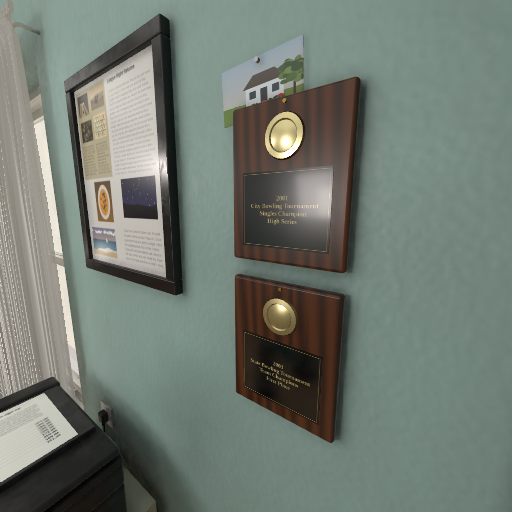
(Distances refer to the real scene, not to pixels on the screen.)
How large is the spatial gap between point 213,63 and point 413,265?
471 millimetres

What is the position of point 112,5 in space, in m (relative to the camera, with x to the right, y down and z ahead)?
(-0.338, -0.590, 0.602)

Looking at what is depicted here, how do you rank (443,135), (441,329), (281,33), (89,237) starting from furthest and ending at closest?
(89,237) > (281,33) > (441,329) > (443,135)

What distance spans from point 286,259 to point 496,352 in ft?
0.901

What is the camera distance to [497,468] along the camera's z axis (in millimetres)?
305

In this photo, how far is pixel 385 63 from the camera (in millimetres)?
310

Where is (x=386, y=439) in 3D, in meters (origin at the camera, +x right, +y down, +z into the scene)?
(0.193, 0.271, 0.378)

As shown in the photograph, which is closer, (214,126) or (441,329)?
(441,329)

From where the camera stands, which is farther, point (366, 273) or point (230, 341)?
point (230, 341)

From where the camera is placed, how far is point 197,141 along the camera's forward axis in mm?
509

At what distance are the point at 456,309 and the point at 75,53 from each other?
108.4cm

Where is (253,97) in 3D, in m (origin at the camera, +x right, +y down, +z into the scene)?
(-0.004, -0.260, 0.419)

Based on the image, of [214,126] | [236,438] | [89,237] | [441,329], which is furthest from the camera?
[89,237]

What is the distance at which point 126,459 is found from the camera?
0.961 metres

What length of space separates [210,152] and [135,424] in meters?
0.919

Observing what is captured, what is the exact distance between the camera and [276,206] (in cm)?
40.5

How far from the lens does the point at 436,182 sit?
0.980ft

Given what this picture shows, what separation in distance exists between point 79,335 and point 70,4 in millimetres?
1104

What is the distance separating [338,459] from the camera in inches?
16.94

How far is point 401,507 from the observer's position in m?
0.380

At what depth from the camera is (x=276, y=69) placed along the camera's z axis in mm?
389

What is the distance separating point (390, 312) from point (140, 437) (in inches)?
36.94

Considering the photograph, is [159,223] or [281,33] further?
[159,223]
